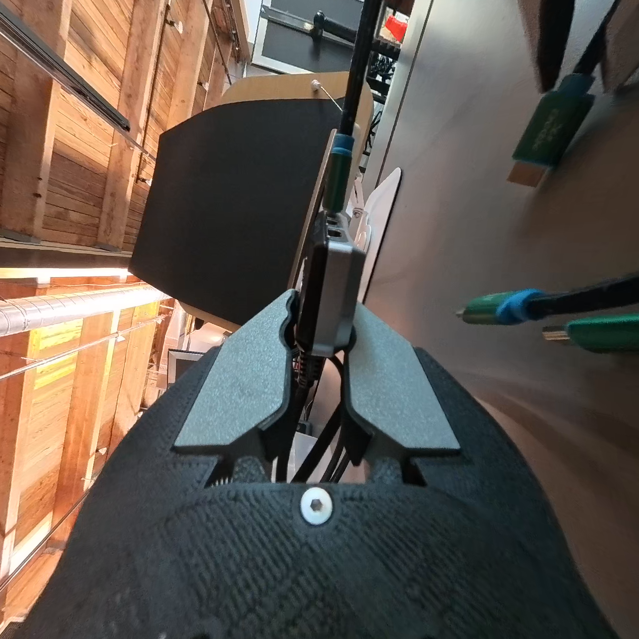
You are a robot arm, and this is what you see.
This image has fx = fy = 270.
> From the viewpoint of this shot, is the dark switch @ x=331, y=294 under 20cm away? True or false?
True
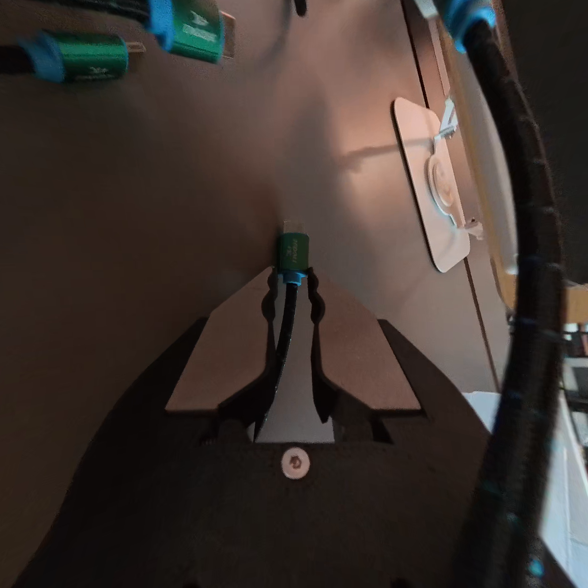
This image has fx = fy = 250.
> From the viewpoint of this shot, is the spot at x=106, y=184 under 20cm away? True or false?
True
